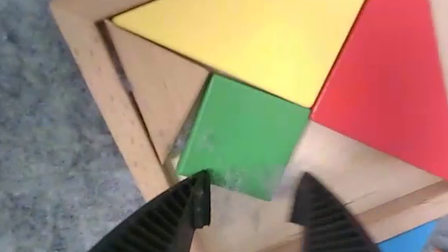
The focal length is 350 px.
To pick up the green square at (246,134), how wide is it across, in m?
I'd put it at 0.04 meters.

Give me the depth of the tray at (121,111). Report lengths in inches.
About 4 inches.

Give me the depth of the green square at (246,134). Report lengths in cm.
12 centimeters from the camera.

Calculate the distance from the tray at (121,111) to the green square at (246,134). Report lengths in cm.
They're about 4 centimeters apart.

